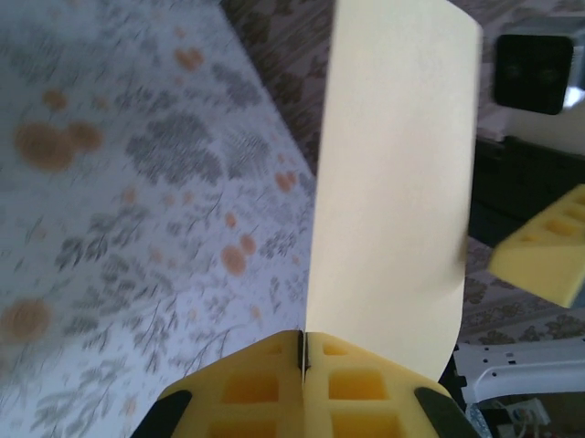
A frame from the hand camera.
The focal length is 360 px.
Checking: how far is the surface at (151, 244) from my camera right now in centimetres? Around 34.3 centimeters
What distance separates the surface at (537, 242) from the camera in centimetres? Around 14.6 centimeters
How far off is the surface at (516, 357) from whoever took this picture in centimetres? Around 43.9 centimeters
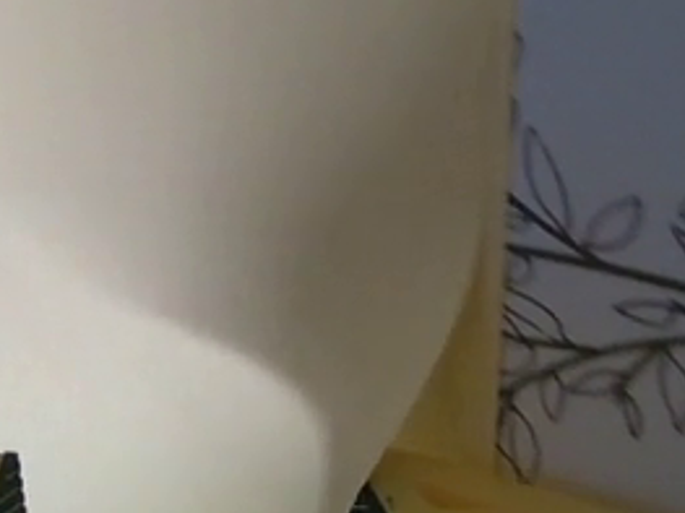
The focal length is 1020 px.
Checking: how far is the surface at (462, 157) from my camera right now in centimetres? Around 8.0 centimeters
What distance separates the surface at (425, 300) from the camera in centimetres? Around 8.9 centimeters
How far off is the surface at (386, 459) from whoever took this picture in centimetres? Around 9.0 centimeters
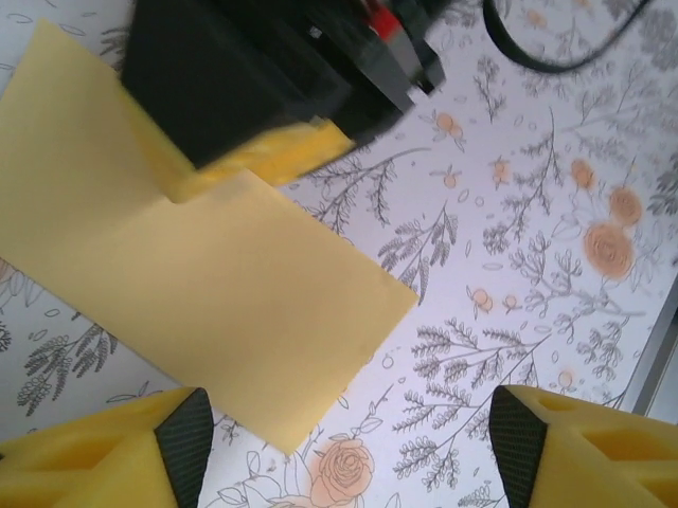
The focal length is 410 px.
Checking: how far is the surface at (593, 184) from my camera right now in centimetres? Around 28.8 centimeters
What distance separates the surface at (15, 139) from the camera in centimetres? Around 19.7 centimeters
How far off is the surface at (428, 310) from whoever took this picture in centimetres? Around 23.0 centimeters
